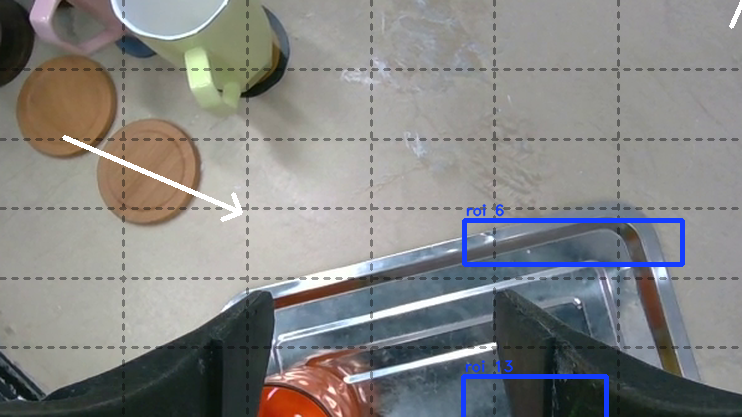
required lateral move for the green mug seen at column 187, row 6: Left
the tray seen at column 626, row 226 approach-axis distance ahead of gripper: 16.1 centimeters
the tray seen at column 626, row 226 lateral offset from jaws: 18.4 centimeters right
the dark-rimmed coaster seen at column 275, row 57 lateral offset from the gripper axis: 9.2 centimeters left
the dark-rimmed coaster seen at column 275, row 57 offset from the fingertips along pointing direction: 29.9 centimeters
